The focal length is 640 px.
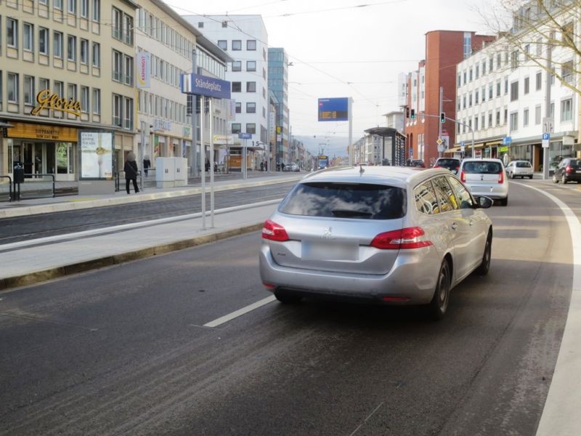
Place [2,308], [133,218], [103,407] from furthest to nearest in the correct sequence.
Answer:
[133,218] > [2,308] > [103,407]

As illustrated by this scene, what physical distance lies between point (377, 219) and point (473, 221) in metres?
2.38

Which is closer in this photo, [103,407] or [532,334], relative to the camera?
[103,407]

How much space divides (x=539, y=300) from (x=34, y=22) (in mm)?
40858

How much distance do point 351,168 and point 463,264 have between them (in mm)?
1650

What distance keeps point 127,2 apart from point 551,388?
53.2 m

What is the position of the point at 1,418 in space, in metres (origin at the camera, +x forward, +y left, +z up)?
(3.92, 1.76, -1.22)

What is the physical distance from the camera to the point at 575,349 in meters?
5.36

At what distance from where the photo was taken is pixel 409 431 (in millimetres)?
3732

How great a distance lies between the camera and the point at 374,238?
19.0 ft

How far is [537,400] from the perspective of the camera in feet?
13.8

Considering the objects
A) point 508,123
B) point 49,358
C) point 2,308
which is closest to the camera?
point 49,358

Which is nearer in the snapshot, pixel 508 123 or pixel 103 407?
pixel 103 407

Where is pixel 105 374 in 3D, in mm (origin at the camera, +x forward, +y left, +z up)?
(4723, 1359, -1151)

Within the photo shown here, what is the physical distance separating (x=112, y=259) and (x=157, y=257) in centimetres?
94

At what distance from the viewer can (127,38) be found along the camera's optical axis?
5297cm

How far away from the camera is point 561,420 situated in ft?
12.7

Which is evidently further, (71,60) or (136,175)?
(71,60)

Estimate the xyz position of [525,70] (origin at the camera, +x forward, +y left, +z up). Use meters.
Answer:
(61.81, -22.61, 14.22)

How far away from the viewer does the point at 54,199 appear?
82.3ft

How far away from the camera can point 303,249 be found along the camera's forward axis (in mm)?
6082

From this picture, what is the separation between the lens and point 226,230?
13.8m

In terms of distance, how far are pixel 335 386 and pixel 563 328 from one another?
108 inches
